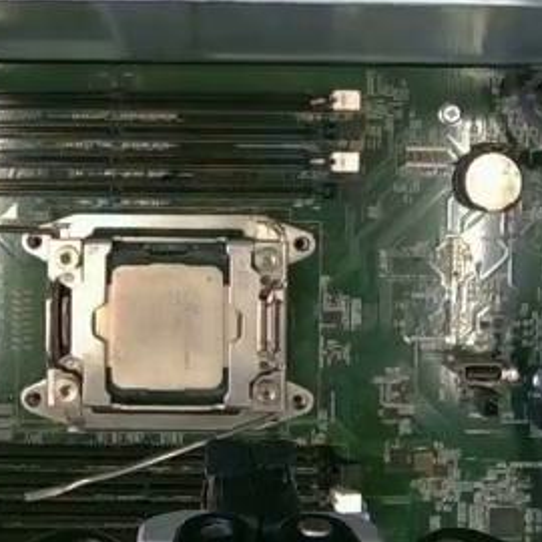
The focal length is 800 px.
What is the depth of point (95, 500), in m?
0.28
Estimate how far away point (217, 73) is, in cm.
28.0
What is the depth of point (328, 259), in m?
0.28
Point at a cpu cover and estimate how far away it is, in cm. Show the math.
Location: (269, 326)
Edge pixels: (48, 321), (290, 324)
Apparent span = sqrt((290 - 48)^2 + (324 - 321)^2) = 242 px
Actual span ≈ 8.4 cm
Depth = focal length * actual span / apparent span = 800 * 8.4 / 242 = 27.8 cm
